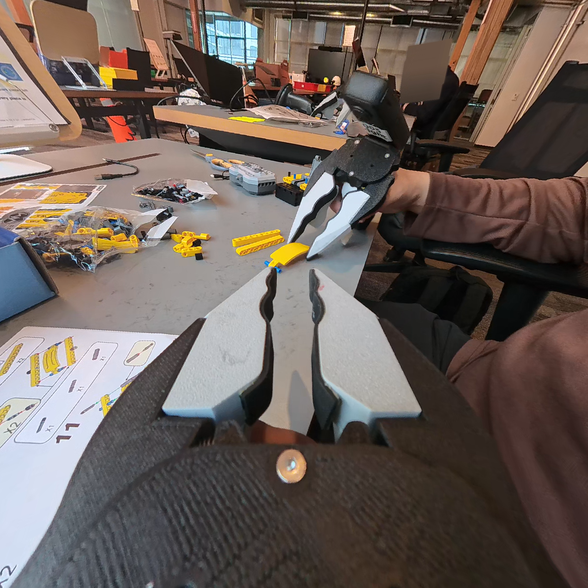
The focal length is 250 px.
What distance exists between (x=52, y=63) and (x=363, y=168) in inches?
85.18

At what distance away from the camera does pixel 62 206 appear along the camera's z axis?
363 millimetres

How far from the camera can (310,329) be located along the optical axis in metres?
0.222

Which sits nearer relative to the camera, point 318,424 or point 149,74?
point 318,424

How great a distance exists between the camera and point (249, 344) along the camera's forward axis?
8.3 centimetres

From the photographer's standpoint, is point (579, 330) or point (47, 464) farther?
point (579, 330)

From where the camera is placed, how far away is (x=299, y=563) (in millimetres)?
39

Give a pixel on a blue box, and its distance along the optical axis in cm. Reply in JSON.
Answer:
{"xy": [19, 277], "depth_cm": 19.4}

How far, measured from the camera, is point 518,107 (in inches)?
194.25

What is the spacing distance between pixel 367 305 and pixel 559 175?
0.929m

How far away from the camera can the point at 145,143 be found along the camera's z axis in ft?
2.391

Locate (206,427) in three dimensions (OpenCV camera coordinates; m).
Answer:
(-0.022, 0.034, 0.062)

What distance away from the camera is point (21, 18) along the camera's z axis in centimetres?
409.2

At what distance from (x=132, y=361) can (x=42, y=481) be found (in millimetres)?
73

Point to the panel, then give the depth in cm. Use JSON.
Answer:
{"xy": [288, 253], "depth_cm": 29.2}

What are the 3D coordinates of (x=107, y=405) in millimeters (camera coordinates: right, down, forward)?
(-117, 70, 154)

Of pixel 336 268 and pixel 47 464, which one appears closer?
pixel 47 464

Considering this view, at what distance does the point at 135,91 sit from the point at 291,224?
6.964ft

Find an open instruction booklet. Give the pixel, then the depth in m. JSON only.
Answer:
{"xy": [54, 382], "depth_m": 0.163}

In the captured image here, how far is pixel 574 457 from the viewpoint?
141 mm
